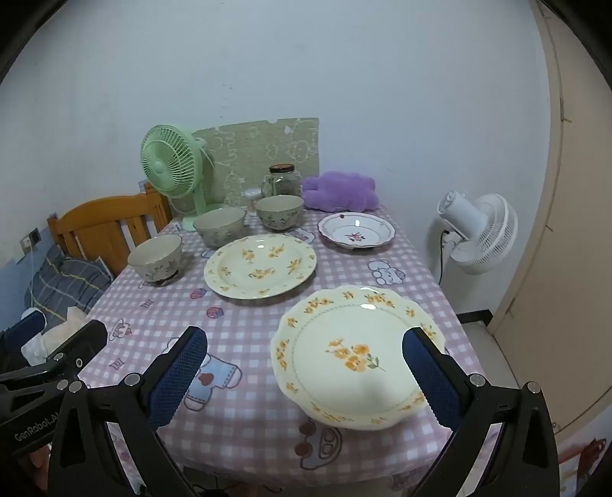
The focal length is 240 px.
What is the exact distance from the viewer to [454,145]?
25.00 inches

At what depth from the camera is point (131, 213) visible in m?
0.752

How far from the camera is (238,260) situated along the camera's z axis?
46.7cm

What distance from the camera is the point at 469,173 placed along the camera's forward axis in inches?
26.97

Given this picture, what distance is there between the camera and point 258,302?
1.249ft

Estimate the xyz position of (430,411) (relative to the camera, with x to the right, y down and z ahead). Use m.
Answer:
(0.148, 0.174, 0.205)

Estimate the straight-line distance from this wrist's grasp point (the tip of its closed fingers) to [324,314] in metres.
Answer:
0.207

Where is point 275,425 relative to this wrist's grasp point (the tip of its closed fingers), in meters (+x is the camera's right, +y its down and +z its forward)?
(-0.032, 0.142, 0.082)

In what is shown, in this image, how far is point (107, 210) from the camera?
2.419ft

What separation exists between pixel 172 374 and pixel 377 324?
0.964 ft

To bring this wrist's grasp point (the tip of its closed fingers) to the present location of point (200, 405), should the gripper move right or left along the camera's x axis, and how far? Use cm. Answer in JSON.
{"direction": "left", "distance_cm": 12.7}

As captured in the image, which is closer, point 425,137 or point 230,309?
point 230,309

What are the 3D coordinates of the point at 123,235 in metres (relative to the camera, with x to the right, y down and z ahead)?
(-0.815, -0.120, 0.833)

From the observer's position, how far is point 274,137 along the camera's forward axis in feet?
2.160

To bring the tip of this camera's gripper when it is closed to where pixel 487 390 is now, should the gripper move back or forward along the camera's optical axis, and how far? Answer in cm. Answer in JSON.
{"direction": "back", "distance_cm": 7.6}

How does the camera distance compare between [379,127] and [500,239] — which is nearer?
[500,239]

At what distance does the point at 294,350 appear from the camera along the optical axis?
0.282 m

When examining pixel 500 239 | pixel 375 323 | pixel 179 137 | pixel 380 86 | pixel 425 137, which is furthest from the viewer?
pixel 425 137

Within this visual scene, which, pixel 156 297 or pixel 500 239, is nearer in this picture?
pixel 156 297

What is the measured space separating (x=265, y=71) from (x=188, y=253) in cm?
58.0

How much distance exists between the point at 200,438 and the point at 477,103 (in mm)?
1125

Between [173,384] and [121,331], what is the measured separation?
376 millimetres

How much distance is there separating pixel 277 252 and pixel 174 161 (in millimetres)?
347

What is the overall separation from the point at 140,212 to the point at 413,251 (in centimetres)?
94.0

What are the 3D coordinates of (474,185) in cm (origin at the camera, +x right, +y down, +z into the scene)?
(66.8, -30.1, 70.8)

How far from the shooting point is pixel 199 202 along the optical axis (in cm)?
66.1

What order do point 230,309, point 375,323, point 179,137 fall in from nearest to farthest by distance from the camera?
point 375,323 < point 230,309 < point 179,137
